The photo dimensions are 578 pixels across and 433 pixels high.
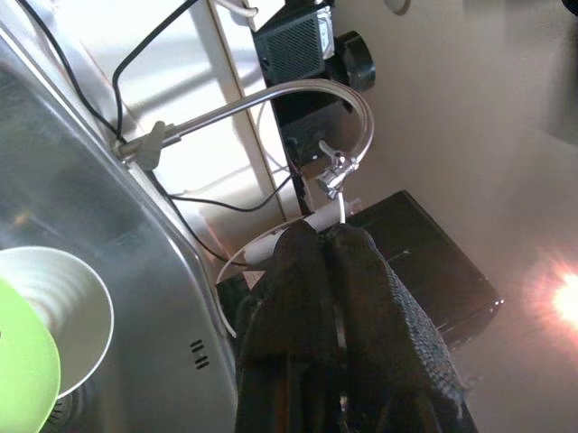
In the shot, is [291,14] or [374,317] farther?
[291,14]

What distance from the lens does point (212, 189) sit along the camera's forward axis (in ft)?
2.37

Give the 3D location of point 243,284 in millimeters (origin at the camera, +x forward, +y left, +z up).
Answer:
(705, 93, -126)

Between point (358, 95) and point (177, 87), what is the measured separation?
0.872ft

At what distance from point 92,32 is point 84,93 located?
74 millimetres

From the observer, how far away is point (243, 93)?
1.856ft

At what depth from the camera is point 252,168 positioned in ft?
2.38

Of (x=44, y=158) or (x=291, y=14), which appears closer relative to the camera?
(x=44, y=158)

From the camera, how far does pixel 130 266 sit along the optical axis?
0.58 m

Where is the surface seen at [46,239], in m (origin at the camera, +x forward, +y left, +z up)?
(0.488, 0.330, -0.027)

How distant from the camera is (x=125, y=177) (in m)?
0.50

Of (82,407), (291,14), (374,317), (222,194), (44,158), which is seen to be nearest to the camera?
(374,317)

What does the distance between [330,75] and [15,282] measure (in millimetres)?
656

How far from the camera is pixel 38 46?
40.2 cm

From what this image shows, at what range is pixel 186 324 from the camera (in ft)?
1.95

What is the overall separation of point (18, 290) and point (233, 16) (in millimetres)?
412

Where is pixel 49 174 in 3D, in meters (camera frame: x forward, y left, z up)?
(0.425, 0.285, 0.053)

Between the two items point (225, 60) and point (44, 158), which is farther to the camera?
point (225, 60)

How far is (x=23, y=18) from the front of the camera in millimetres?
389

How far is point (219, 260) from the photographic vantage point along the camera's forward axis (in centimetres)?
82.1

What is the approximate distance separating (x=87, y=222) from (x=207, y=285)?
244mm

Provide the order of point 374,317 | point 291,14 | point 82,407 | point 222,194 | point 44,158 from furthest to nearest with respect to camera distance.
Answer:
point 222,194 > point 291,14 > point 82,407 > point 44,158 > point 374,317

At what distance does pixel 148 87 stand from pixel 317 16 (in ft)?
1.10
